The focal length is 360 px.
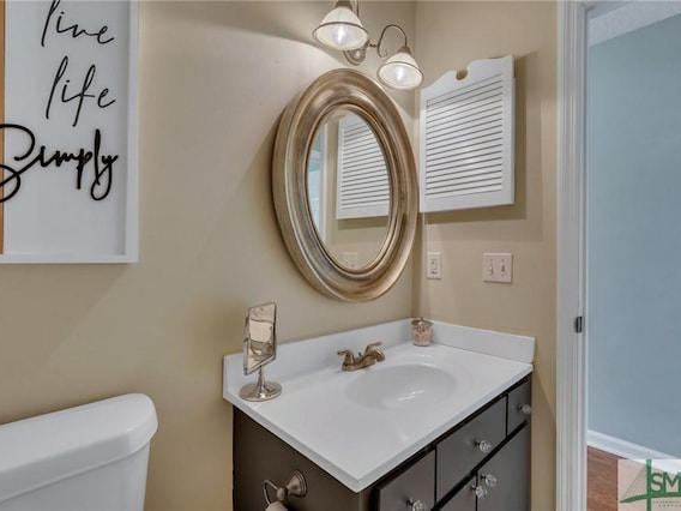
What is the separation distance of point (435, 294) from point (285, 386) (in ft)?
2.57

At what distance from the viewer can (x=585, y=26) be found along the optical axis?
1.21 meters

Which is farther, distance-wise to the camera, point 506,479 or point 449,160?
point 449,160

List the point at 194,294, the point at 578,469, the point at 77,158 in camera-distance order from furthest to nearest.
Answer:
1. the point at 578,469
2. the point at 194,294
3. the point at 77,158

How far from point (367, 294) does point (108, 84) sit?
968 mm

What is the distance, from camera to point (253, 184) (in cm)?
109

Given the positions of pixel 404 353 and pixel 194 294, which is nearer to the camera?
pixel 194 294

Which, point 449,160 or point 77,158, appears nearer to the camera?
point 77,158

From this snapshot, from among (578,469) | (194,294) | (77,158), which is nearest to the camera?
(77,158)

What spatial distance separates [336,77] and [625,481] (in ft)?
8.08

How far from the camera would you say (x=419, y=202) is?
5.11 ft

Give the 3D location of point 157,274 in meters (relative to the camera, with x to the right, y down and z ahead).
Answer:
(-0.46, 0.05, 0.92)

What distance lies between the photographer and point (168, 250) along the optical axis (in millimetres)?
938

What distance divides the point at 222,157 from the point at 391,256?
2.48 ft

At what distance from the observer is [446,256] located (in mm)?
1515

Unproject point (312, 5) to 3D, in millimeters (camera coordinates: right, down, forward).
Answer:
(-94, -859, 1234)

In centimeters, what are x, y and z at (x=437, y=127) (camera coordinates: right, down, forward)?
(41, -54, 150)

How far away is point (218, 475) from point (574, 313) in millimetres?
1230

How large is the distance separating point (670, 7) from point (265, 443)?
277cm

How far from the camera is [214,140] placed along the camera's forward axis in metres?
1.01

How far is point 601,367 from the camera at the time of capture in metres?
2.15

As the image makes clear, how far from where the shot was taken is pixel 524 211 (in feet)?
4.25

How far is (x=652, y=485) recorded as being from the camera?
178 centimetres
